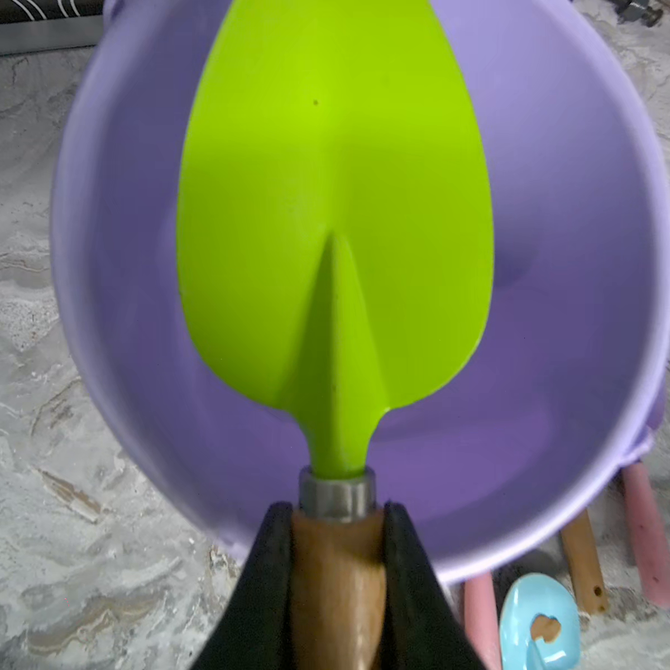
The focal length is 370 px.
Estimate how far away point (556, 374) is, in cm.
16.1
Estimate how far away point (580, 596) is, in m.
0.293
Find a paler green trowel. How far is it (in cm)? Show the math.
Position in the image: (336, 245)
Edges: (190, 334), (481, 334)
Apparent size = 481 − 190 = 291 px
True size ≈ 7.2 cm
Depth = focal length × true size / apparent size = 370 × 7.2 / 291 = 9.2 cm
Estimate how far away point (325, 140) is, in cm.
8.8
